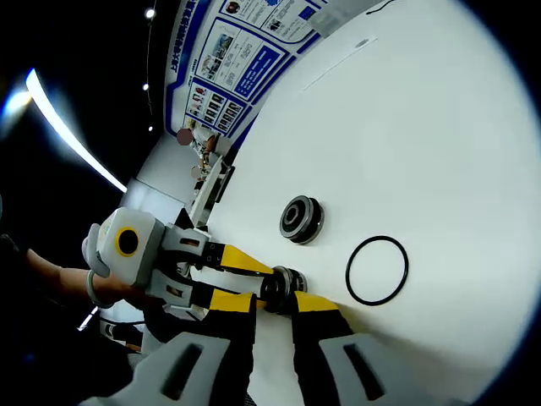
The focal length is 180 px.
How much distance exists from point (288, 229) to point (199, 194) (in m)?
2.526

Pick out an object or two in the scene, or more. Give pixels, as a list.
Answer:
- loose black rubber ring (347,274)

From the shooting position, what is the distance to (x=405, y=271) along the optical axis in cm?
7.4

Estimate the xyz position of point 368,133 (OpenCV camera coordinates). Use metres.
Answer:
(0.090, -0.073, 0.143)

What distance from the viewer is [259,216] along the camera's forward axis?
10.71 inches

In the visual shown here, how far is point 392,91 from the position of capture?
127 mm

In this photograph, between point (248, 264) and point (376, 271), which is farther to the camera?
point (248, 264)

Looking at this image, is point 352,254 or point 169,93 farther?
point 169,93

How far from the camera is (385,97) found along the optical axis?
0.134m

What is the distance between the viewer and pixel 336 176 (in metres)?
0.160

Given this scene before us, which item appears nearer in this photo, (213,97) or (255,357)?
(255,357)

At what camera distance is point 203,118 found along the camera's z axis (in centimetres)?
316.2

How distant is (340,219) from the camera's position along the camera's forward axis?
0.136 m

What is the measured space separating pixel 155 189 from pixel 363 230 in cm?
483.1

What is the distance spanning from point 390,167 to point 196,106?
12.100 feet

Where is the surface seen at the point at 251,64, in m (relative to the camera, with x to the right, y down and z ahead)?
(-0.301, -1.936, 1.811)

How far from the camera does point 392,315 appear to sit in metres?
0.068

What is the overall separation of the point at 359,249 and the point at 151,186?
488.5 cm
